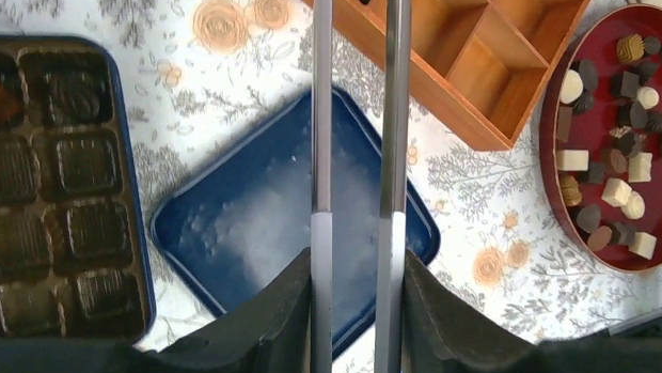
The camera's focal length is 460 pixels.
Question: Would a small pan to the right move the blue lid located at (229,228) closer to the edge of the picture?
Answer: yes

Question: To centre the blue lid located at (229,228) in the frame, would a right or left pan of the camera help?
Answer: left

